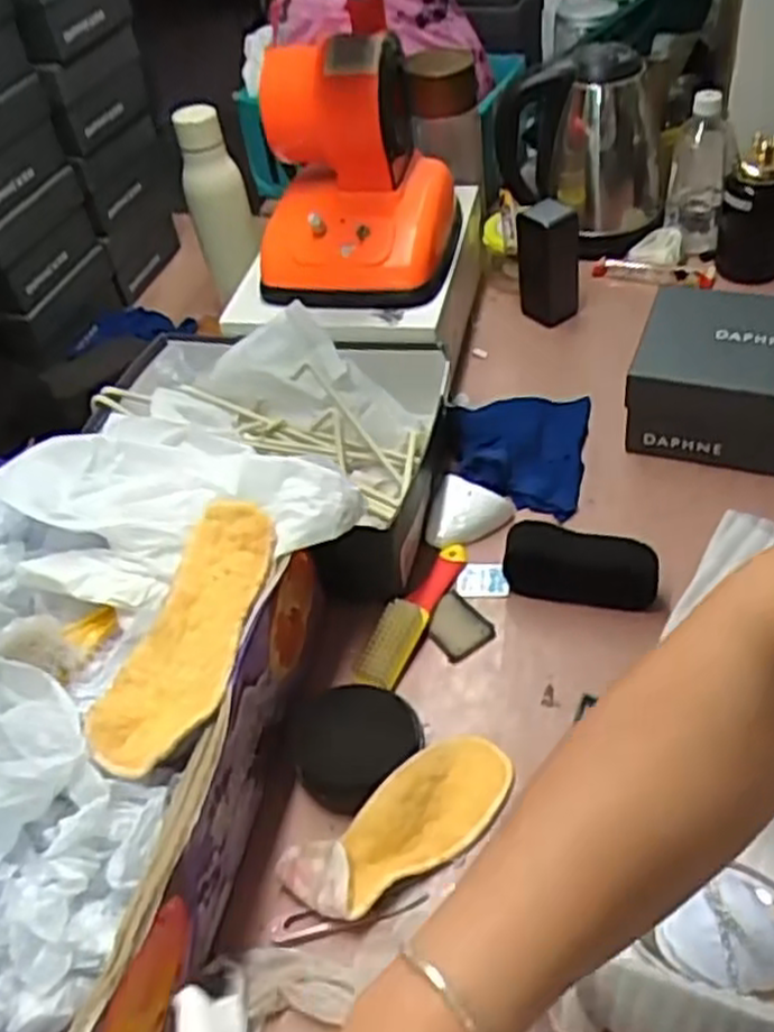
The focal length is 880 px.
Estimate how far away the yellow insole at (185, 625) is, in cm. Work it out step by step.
Endpoints: (266, 511), (114, 776)
Physical size: about 19.7 cm
Size in the image = sqrt((266 - 114)^2 + (776 - 511)^2) = 305 px
Depth = focal length * physical size / size in the image = 880 * 19.7 / 305 = 56.8 cm
